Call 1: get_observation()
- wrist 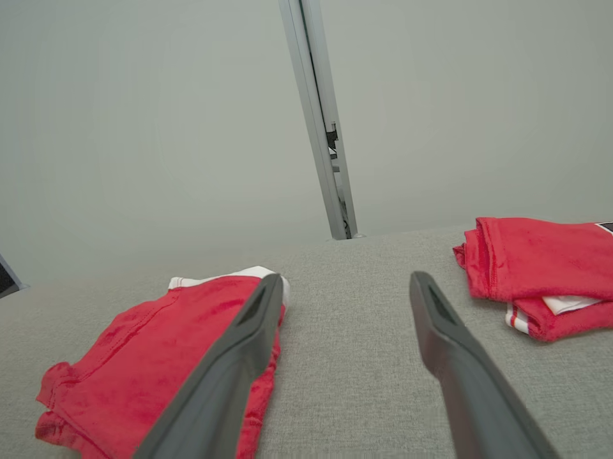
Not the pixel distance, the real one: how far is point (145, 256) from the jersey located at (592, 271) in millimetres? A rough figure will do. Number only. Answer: 946
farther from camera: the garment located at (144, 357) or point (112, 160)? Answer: point (112, 160)
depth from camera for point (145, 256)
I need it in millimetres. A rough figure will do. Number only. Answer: 897
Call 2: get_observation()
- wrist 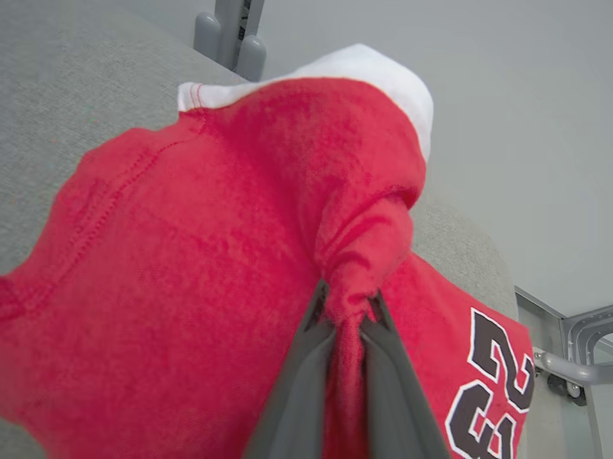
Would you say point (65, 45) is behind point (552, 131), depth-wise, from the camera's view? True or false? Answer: false
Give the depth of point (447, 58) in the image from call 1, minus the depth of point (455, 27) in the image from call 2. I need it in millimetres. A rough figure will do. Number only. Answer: 200
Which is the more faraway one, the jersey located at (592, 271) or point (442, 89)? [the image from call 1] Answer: point (442, 89)
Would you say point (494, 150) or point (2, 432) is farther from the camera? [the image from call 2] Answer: point (494, 150)
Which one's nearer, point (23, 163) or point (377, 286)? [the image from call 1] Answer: point (377, 286)
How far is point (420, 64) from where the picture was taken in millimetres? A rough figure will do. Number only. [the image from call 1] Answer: 615
